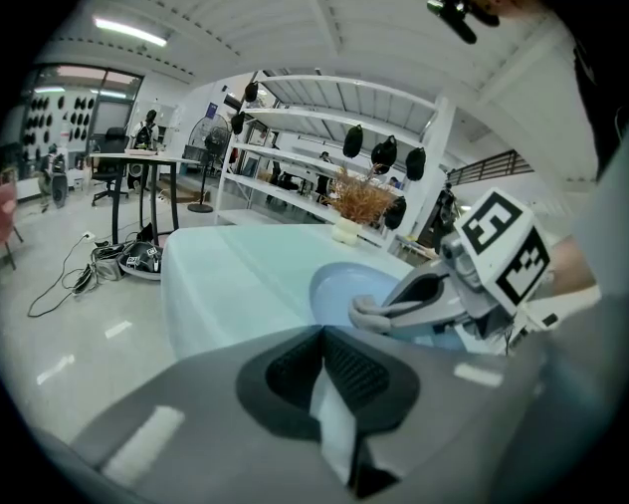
### Can you tell how far the plate is from the camera?
approx. 9.4 inches

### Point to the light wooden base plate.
There isn't a light wooden base plate in this view.

